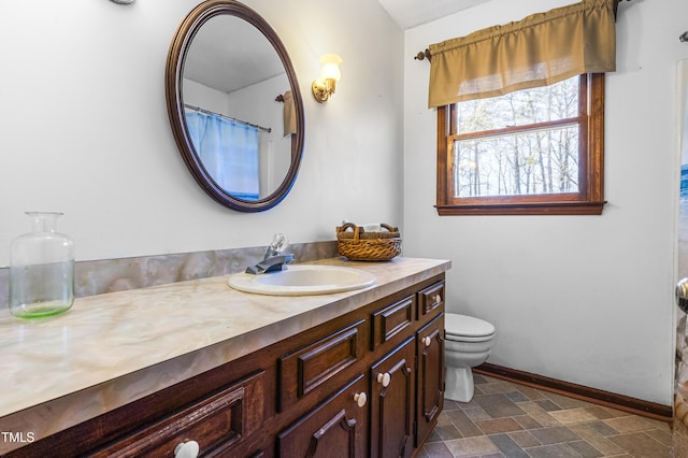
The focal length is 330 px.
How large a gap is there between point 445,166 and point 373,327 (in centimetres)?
177

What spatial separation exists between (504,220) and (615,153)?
0.71 m

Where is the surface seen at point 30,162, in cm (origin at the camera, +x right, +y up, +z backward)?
(-76, 16, -80)

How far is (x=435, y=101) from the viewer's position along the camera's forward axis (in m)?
2.46

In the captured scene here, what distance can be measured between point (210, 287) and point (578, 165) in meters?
2.22

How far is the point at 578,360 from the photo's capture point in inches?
81.4

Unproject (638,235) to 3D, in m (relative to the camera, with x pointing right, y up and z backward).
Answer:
(1.68, -0.04, -1.89)

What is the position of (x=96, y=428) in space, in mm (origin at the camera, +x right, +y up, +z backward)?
(-316, -254, -422)

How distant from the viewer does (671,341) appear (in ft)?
5.94

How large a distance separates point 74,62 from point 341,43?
1.42 m

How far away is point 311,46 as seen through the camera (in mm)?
1704

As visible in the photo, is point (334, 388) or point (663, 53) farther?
point (663, 53)

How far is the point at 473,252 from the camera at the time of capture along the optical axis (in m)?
2.40

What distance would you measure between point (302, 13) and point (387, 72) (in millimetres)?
935

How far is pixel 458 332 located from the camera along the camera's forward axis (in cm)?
192

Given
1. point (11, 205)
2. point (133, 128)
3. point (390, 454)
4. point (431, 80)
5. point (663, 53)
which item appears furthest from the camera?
point (431, 80)

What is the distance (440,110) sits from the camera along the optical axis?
2.50m

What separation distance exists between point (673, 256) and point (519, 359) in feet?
3.44

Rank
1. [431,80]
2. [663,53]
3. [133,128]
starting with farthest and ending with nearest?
[431,80], [663,53], [133,128]

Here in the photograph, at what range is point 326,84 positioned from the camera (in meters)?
1.72

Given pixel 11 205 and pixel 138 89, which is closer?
pixel 11 205

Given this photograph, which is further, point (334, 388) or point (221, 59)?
point (221, 59)

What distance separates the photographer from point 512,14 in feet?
7.29
